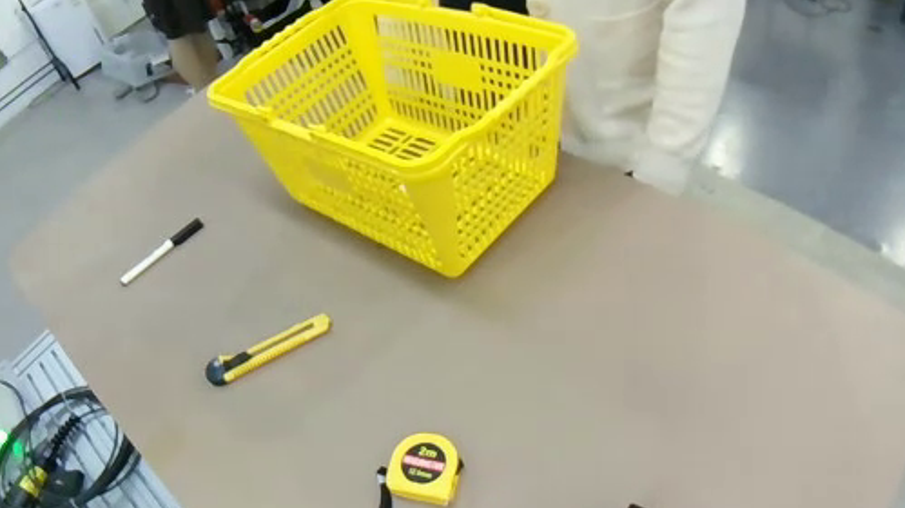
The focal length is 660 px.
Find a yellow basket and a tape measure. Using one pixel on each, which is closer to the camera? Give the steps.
Yellow basket: pixel (401, 113), depth ≈ 85.6 cm
Tape measure: pixel (421, 474), depth ≈ 54.4 cm
Depths: 54.4 < 85.6
Closer to the camera: tape measure
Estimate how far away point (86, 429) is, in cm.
91.0
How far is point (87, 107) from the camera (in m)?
3.557
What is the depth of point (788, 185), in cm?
176.5
